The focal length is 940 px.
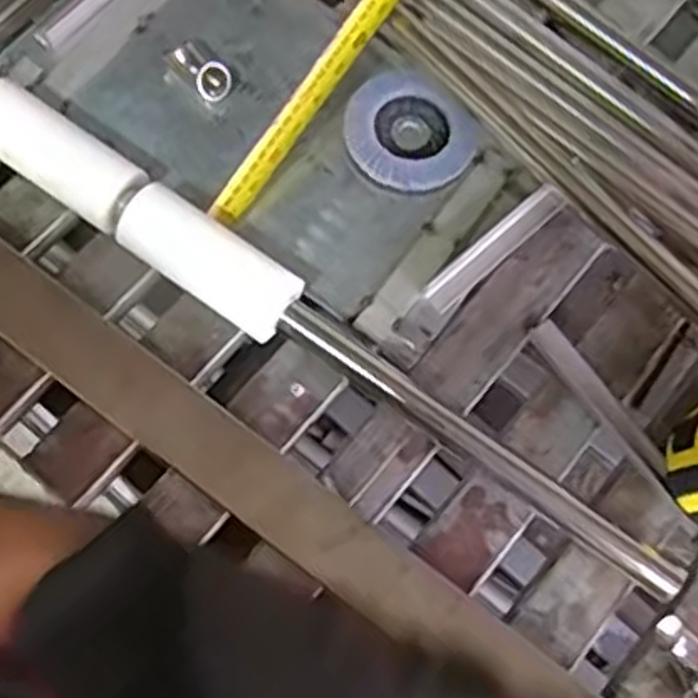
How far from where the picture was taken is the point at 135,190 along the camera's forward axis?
616mm

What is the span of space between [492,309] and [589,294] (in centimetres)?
7.1

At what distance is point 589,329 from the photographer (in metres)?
0.662

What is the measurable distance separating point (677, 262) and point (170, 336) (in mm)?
362

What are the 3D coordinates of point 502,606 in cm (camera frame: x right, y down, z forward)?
(10.2, 17.2, 63.0)

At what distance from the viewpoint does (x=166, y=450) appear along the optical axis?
0.608m

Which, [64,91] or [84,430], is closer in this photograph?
[84,430]

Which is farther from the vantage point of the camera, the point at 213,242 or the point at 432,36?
the point at 432,36

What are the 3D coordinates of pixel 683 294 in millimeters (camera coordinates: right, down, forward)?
(238, -39, 677)

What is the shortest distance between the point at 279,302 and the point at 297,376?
0.171 ft

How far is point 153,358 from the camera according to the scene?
616 millimetres

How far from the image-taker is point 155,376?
0.614 meters

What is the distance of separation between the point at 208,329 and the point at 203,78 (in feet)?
0.600

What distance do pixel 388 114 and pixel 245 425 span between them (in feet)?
0.837

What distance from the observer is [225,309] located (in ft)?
2.047

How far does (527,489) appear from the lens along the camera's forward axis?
0.616 m

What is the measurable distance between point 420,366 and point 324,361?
2.60 inches

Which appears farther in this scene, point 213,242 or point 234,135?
point 234,135

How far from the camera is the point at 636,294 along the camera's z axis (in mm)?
673

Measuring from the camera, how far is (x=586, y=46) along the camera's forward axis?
733 millimetres

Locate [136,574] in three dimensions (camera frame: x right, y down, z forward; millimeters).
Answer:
(-72, 77, 318)
